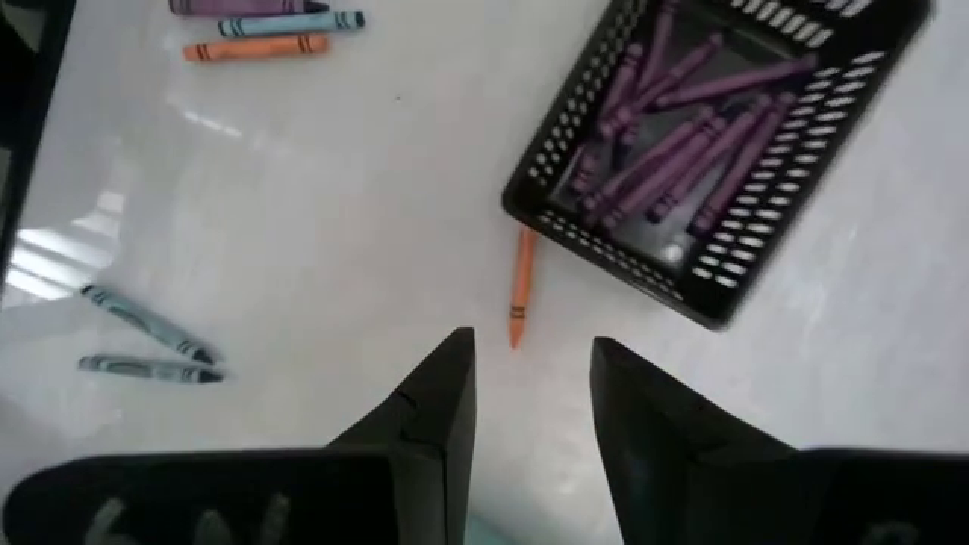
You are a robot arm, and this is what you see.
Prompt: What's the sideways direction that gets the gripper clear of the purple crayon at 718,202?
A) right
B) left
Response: B)

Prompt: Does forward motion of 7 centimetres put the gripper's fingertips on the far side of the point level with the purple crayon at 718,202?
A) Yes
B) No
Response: B)

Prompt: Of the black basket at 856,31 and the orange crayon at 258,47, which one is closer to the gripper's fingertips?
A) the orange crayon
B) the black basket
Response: B)

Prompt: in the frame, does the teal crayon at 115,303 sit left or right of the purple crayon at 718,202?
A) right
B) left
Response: B)

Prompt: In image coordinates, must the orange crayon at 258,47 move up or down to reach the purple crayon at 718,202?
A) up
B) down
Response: B)

